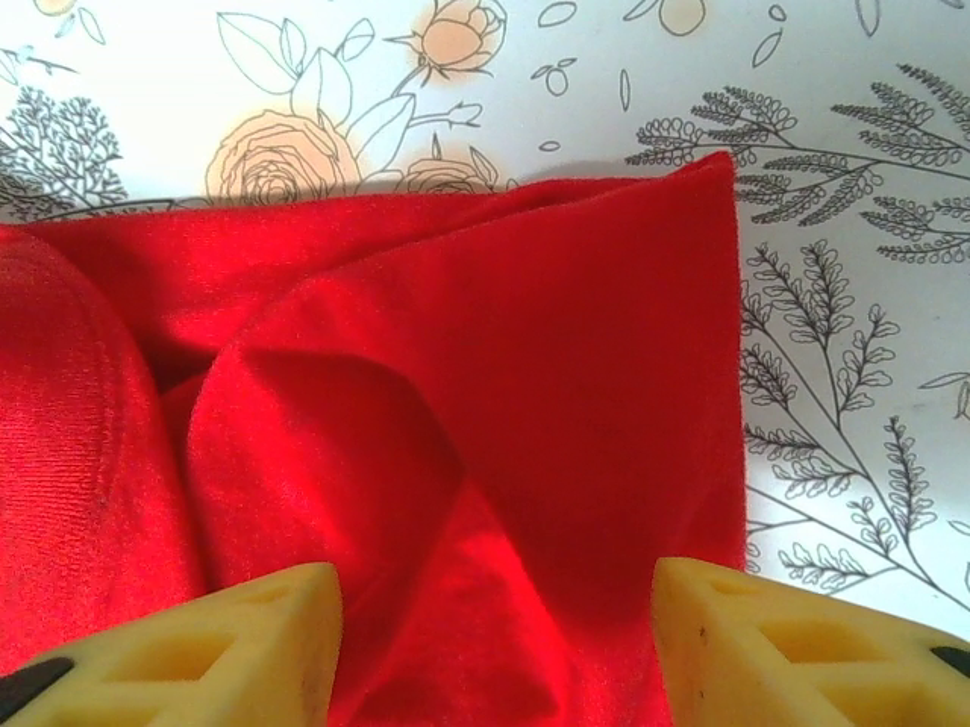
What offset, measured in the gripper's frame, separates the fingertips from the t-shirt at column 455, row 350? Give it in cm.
left 0.8, up 2.4, forward 3.8
